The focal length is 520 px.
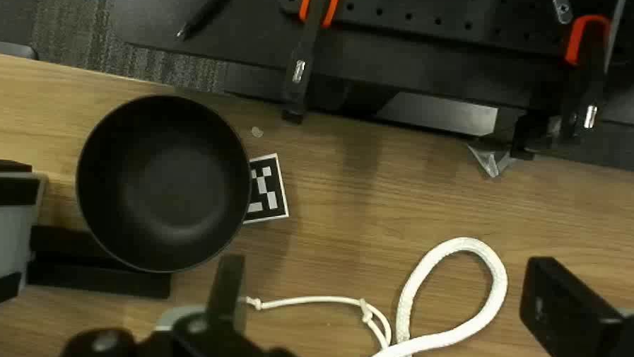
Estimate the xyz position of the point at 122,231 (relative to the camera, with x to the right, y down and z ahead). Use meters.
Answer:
(-0.205, 0.056, 0.534)

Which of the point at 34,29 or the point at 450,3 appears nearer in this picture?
the point at 450,3

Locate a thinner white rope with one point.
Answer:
(321,299)

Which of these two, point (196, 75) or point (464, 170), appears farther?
point (196, 75)

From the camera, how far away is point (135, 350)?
0.350ft

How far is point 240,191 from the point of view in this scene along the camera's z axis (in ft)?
1.76

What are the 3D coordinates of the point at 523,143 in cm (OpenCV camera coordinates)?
(20.0, -3.3, 51.8)

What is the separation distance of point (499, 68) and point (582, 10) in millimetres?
78

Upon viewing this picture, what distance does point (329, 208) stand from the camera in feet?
1.85

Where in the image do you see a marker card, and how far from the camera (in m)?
[266,189], 0.547 m

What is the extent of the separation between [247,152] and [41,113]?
0.760 feet

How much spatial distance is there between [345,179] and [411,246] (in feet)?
0.33

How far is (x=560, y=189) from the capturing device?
0.56 m

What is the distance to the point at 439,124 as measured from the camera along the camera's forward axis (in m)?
0.60

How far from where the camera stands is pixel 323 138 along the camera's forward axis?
56.1 centimetres

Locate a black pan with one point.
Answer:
[165,182]

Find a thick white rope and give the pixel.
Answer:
(498, 284)

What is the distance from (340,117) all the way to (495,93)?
15.7 centimetres

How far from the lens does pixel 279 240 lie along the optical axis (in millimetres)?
564

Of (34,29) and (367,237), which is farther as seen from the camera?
(34,29)

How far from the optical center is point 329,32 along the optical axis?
0.48 meters
